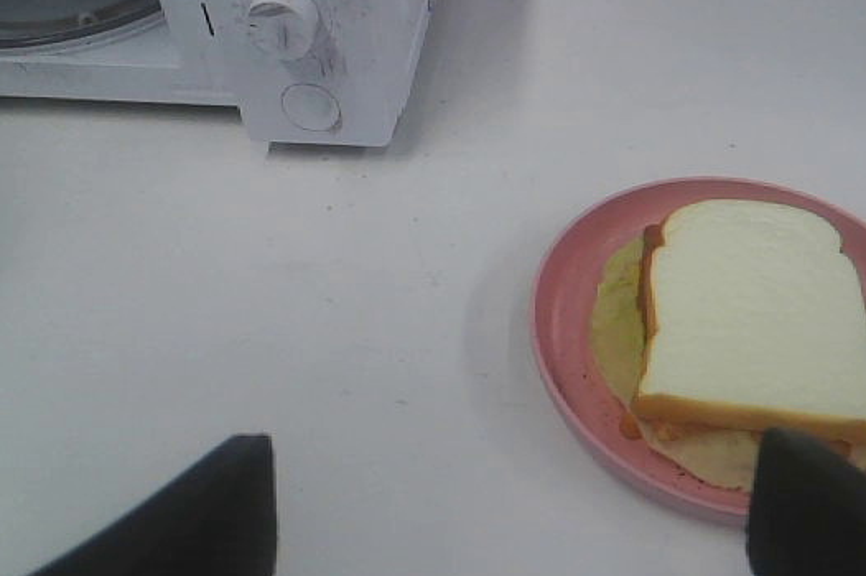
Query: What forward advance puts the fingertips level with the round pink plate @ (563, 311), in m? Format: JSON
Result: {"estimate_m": 0.309}
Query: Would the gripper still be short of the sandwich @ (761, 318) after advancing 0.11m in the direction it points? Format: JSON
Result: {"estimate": true}
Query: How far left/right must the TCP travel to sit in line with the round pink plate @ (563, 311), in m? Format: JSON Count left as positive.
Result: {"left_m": -0.034}
